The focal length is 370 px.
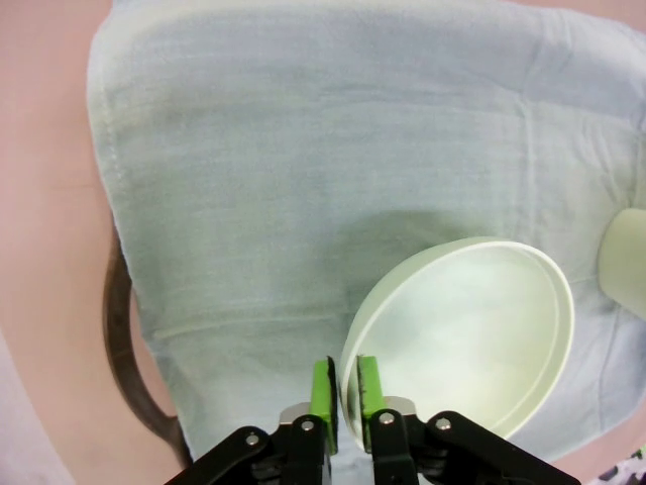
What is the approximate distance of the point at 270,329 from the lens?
0.187 metres

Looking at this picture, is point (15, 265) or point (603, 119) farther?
point (603, 119)

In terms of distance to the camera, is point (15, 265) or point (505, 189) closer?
point (15, 265)

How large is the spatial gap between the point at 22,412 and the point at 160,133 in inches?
7.87

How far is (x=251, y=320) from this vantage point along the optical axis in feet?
0.601

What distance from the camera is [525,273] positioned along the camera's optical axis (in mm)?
167

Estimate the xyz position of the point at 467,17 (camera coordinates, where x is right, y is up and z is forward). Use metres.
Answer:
(0.085, 0.132, 0.166)

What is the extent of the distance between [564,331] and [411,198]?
0.112 metres

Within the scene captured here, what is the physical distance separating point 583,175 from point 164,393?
30.8 cm

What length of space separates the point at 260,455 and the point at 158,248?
0.109m

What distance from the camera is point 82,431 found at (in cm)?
17.7

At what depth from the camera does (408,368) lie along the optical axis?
17.7cm

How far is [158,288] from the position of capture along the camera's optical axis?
167mm

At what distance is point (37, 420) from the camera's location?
0.553 feet

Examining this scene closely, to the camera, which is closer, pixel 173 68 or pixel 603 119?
pixel 173 68

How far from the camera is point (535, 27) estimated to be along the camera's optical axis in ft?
0.580

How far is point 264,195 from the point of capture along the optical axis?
168 mm

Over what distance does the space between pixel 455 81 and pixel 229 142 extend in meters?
0.122

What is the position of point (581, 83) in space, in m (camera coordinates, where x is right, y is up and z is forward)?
(0.191, 0.120, 0.195)

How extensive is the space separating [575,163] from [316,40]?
0.191m

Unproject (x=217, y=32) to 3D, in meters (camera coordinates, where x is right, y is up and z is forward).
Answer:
(-0.045, 0.099, 0.142)
